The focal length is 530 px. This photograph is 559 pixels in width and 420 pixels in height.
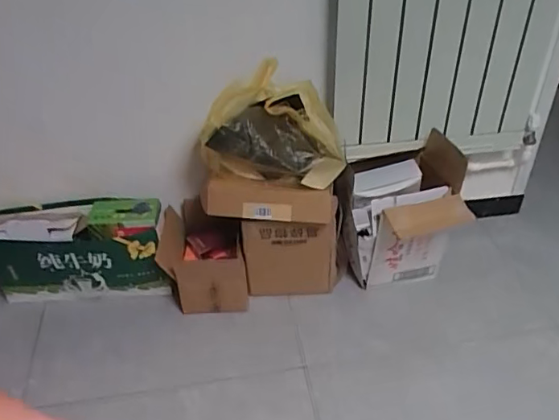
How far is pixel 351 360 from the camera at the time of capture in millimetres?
1437

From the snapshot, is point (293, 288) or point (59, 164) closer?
point (59, 164)

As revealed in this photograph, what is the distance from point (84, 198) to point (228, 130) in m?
0.55

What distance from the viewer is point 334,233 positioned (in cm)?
148.0

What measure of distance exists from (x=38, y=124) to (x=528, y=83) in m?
1.39

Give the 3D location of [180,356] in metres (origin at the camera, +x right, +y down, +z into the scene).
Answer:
(-0.271, 0.400, 1.448)

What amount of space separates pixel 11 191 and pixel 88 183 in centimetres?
23.2

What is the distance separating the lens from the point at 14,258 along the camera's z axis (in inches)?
60.83

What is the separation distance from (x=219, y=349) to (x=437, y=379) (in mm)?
601

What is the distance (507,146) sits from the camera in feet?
5.39

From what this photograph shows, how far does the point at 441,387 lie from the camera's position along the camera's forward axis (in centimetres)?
141.6

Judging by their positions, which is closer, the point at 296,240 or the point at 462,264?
the point at 296,240

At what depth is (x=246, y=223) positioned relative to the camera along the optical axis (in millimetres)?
1474

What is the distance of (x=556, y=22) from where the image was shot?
1499 millimetres

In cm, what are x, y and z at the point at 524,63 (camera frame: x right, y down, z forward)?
(69.3, -41.3, 148.4)

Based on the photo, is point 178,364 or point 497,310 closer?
point 178,364

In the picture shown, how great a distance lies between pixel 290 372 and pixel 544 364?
0.70m

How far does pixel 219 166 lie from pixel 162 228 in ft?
1.10

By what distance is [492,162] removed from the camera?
66.70 inches

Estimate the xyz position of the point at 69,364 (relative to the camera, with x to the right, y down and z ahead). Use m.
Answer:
(-0.573, 0.422, 1.444)

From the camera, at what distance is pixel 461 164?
1574 mm
